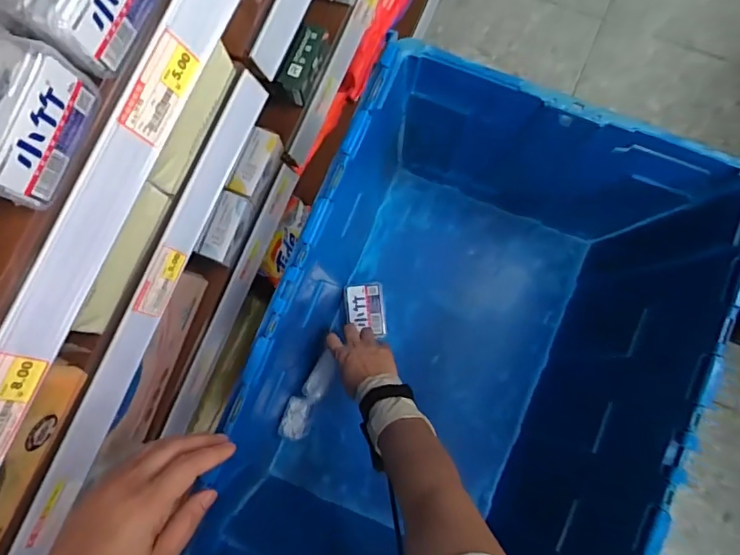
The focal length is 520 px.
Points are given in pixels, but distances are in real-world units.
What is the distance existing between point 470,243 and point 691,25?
3.683 ft

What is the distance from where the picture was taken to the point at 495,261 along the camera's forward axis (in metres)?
0.81

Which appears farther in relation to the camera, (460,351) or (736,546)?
(736,546)

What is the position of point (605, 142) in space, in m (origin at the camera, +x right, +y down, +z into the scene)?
(0.254, -0.147, 0.587)

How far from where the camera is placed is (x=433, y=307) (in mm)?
802

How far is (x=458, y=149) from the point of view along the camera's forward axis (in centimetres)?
72.2

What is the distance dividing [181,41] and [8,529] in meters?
0.45

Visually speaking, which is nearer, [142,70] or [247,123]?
[142,70]

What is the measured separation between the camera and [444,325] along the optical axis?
797 millimetres

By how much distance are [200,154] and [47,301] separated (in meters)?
0.23

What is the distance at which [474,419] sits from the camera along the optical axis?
0.77 m

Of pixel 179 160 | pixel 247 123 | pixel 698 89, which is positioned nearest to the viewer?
pixel 179 160

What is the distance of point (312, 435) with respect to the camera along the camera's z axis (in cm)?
77.9

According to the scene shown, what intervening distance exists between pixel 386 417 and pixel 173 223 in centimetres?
30.1

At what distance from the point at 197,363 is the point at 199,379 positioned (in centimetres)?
3.0

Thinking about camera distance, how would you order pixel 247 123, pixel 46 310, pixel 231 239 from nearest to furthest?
pixel 46 310
pixel 247 123
pixel 231 239

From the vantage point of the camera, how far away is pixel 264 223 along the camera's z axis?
795mm

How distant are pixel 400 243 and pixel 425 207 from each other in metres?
0.07

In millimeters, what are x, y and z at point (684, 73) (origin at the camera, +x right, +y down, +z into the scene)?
(824, -538, 1444)

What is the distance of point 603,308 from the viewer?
2.323 ft

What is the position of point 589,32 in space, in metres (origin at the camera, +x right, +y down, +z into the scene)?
(0.584, -0.658, 1.444)

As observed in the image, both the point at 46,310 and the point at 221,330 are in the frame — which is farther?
the point at 221,330

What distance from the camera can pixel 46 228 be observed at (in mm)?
308
